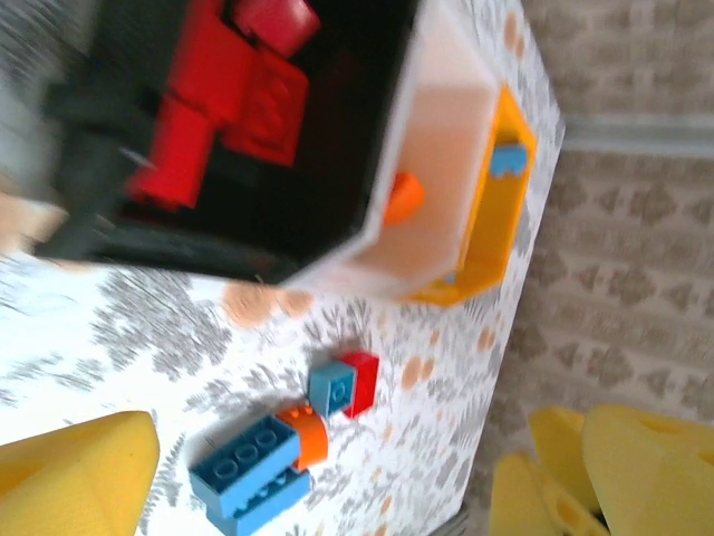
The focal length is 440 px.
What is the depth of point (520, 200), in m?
0.407
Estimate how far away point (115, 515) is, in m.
0.080
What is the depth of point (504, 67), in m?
0.506
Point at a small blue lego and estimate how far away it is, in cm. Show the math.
Location: (330, 390)
Edges: (331, 363), (331, 413)
Apparent size = 413 - 363 = 50 px
Actual size ≈ 3.8 cm
Depth = focal length · actual size / apparent size = 440 · 3.8 / 50 = 33.4 cm
